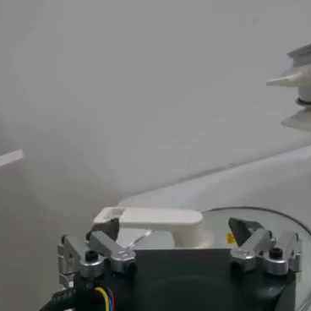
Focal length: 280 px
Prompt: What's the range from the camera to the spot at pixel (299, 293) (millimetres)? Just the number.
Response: 259

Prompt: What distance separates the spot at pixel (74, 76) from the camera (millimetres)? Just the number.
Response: 732

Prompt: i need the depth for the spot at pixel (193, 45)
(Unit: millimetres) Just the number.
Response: 680

